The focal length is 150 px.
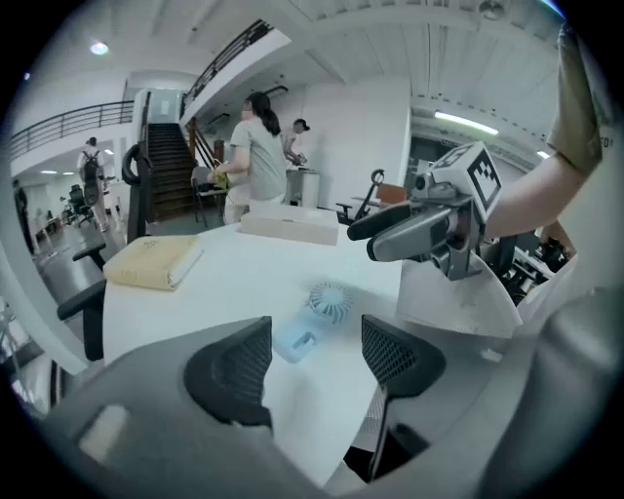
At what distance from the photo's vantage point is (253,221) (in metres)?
0.456

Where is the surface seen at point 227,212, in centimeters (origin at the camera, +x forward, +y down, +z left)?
(114.9, -27.5, 75.2)

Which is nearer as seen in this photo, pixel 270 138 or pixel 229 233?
pixel 229 233

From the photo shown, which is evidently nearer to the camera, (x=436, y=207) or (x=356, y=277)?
(x=436, y=207)

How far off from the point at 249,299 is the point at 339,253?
274 mm

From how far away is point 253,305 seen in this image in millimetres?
227

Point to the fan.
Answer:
[323, 307]

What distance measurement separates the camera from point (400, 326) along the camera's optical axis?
0.230 ft

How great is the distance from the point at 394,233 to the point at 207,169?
246.0 cm

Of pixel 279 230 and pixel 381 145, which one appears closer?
pixel 279 230

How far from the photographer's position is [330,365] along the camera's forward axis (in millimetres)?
155

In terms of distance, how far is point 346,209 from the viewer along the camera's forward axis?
81.37 inches

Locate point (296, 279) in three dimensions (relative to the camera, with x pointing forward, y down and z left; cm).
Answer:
(30.8, 7.4, 3.8)

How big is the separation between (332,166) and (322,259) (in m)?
2.532

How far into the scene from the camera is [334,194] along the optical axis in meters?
2.596

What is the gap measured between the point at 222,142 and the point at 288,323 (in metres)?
3.240

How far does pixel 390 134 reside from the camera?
1781mm

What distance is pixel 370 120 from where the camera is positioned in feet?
6.035
